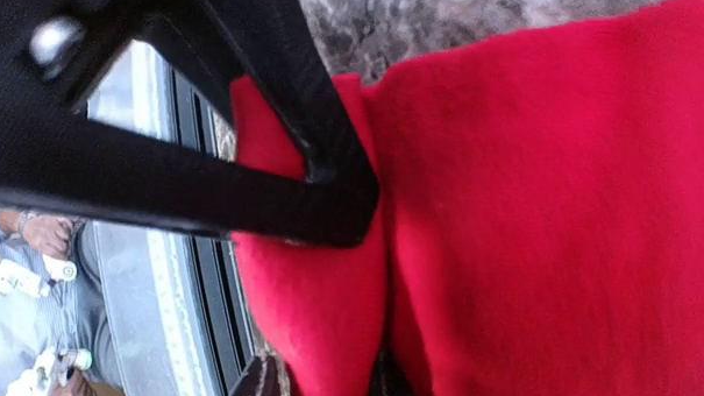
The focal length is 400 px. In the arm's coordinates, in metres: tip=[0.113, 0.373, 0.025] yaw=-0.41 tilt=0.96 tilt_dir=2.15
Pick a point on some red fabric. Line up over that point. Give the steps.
Red fabric: pixel (532, 250)
Going straight down, the gripper lands at: (325, 373)
Error right in the image ≈ 0.036 m
Error up in the image ≈ 0.030 m
Image right, in the arm's axes = (cos(yaw), sin(yaw)) = (cos(-0.41), sin(-0.41)) = (0.917, -0.399)
Image up, in the arm's axes = (-sin(yaw), cos(yaw)) = (0.399, 0.917)
Move = error right · image right + error up · image up = 0.036 · (0.917, -0.399) + 0.030 · (0.399, 0.917) = (0.045, 0.013) m
New position = tip + move = (0.113, 0.373) + (0.045, 0.013) = (0.158, 0.386) m
Length of the move = √(0.045² + 0.013²) = 0.047 m
Already lined up (within 0.02 m)? 0.047 ≥ 0.02, so no
